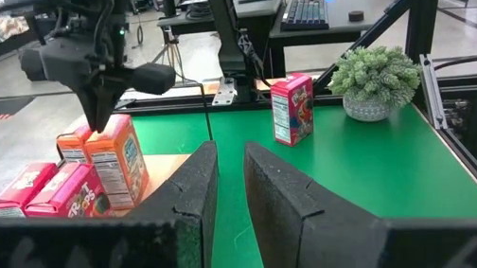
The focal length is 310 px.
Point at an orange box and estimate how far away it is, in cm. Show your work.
Location: (74, 136)
Endpoints: (57, 139), (86, 139)
Size in pixels = 86 - 57 = 29 px
Actual size ~ 4.2 cm
Distance = focal length * actual size / size in pixels = 310 * 4.2 / 29 = 44.9 cm
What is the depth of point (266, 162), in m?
0.09
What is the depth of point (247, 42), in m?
0.69
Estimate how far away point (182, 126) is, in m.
0.74
